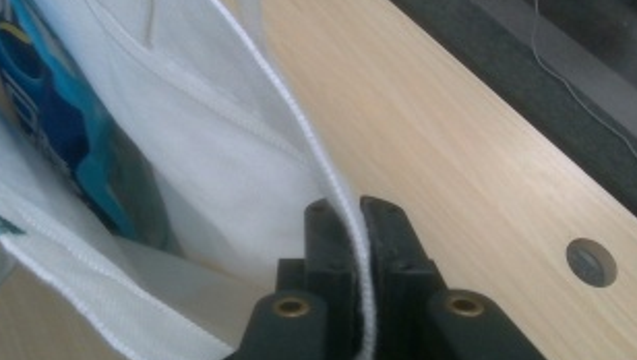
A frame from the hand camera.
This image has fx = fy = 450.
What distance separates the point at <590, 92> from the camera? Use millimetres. 1575 mm
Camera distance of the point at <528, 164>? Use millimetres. 467 mm
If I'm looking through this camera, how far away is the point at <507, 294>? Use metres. 0.386 m
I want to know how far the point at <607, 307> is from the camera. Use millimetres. 393 mm
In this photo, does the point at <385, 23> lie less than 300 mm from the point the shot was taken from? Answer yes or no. No
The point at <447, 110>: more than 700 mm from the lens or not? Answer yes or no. No
